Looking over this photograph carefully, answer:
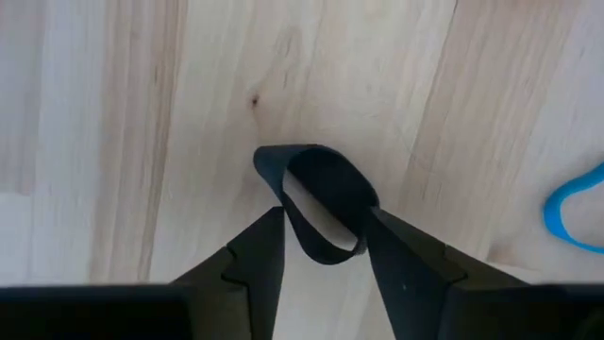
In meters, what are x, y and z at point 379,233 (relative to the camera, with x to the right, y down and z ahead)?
(0.024, 0.020, 0.094)

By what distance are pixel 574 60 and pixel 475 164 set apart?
54mm

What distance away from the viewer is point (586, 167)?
127mm

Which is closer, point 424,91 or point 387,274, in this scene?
point 387,274

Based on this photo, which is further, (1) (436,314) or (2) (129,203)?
(2) (129,203)

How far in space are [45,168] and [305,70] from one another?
0.345ft

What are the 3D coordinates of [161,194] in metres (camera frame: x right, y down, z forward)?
(-0.054, 0.010, 0.119)

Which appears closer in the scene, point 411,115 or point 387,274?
point 387,274

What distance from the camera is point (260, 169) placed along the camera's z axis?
0.115 metres

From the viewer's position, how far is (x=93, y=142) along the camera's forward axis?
11.4 centimetres

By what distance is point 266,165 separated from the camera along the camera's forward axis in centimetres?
11.1

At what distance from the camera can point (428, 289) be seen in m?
0.067

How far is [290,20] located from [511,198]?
11.5 cm

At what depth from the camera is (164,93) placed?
0.112 metres

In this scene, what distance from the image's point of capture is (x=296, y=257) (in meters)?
0.128

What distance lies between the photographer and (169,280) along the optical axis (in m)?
0.127

